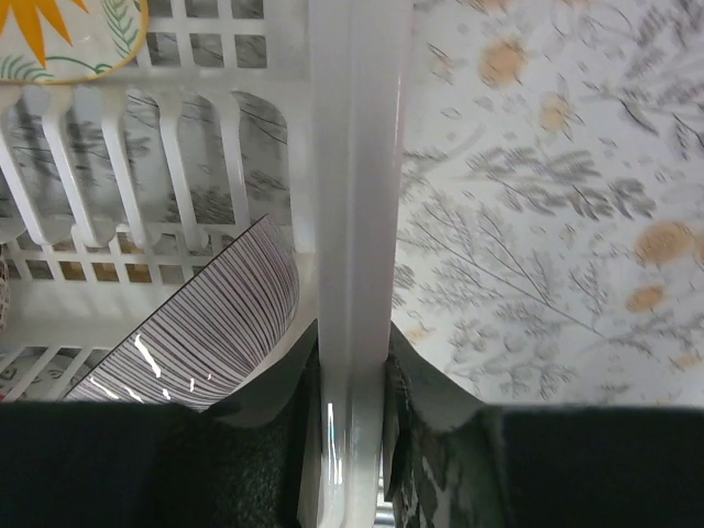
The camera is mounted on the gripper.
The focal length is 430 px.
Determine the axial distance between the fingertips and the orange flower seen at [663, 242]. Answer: 9.2 cm
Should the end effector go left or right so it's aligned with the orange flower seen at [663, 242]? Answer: right
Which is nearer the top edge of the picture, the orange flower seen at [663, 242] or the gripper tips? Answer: the orange flower seen at [663, 242]
